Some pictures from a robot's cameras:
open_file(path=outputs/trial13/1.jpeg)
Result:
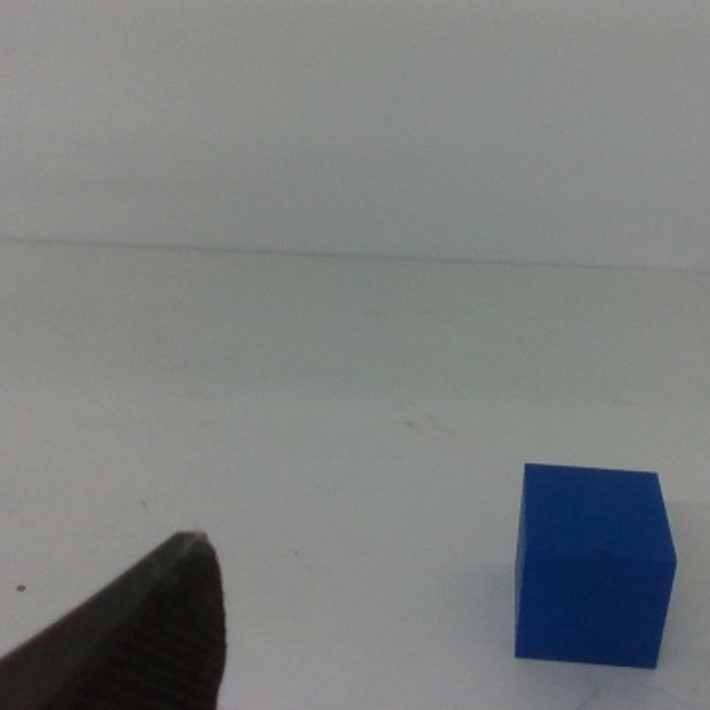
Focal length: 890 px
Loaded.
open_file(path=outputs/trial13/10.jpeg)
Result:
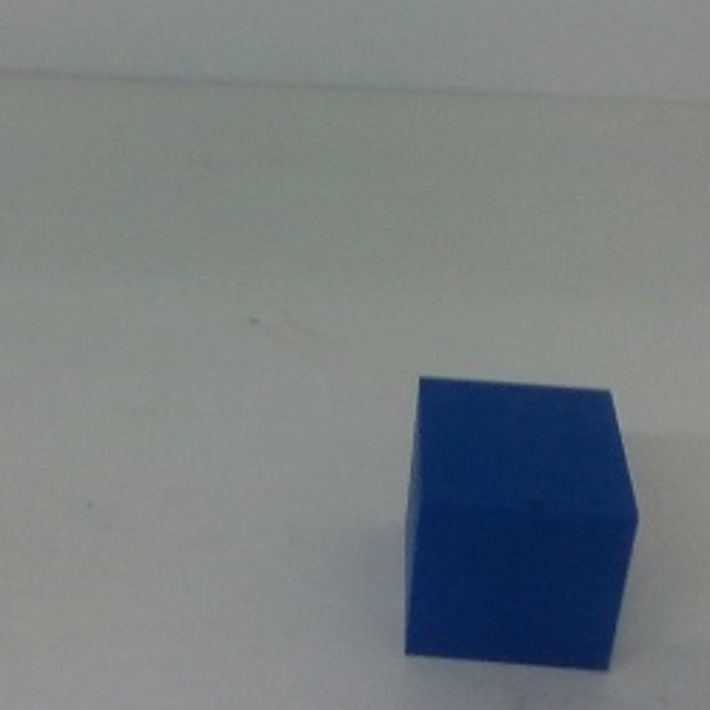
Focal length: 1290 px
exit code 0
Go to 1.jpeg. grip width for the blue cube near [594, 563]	50 mm
